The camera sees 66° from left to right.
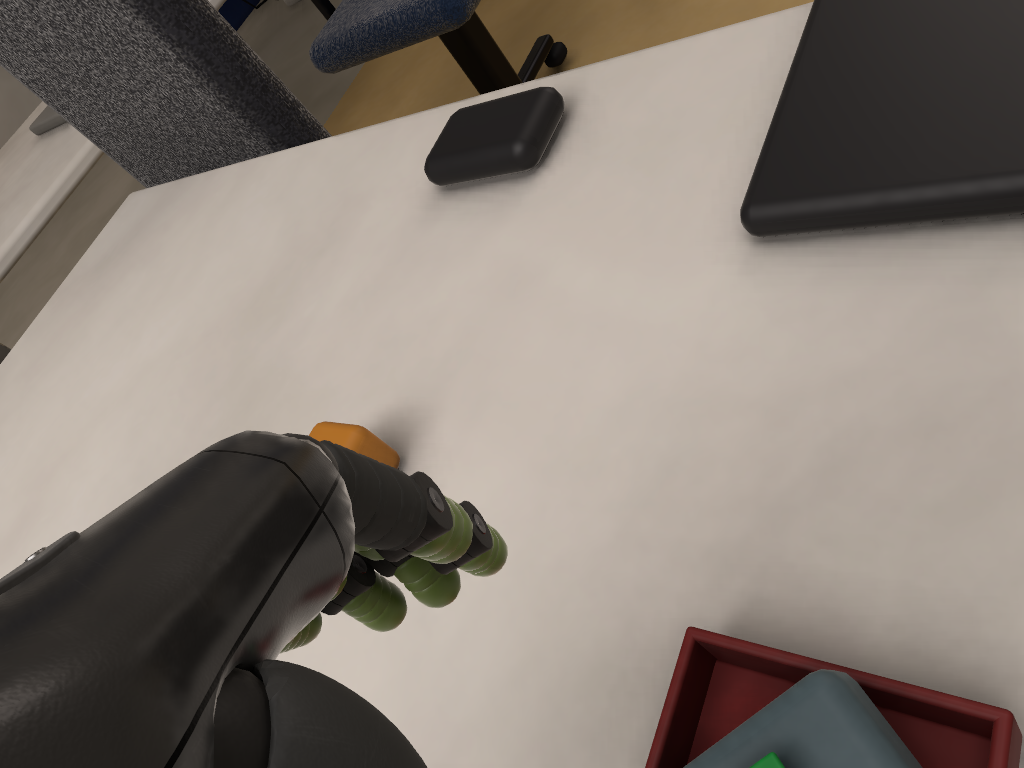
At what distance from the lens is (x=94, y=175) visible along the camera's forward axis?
189.84 inches

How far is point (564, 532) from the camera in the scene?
15.78 inches

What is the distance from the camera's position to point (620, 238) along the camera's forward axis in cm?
50.7

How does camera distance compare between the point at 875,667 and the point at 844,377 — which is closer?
the point at 875,667

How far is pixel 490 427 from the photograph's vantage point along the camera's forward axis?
1.559 ft

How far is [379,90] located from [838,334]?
288.3 cm

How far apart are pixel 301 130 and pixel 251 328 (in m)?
0.50

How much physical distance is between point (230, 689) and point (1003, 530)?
295 millimetres

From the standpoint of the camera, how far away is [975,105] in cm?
37.6

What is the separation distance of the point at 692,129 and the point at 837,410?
0.26m

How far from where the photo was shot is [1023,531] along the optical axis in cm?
28.7

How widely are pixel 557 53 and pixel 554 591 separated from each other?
2116mm

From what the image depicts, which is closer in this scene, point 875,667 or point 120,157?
point 875,667

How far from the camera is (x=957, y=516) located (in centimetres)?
30.2

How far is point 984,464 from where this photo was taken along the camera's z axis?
0.31m

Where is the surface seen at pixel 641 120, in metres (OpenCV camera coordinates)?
(0.094, -0.192, 0.568)

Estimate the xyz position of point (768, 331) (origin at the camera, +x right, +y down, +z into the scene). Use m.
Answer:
(0.132, -0.027, 0.401)

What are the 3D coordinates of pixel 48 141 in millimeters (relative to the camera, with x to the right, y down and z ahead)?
(-1131, -591, 1904)

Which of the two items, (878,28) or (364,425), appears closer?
(878,28)

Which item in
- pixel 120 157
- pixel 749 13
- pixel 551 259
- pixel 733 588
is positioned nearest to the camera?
pixel 733 588

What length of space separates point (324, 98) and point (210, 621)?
11.478 ft

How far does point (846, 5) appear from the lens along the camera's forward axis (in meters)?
0.47

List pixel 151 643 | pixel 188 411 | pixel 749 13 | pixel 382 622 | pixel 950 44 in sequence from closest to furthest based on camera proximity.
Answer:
pixel 151 643 < pixel 382 622 < pixel 950 44 < pixel 188 411 < pixel 749 13
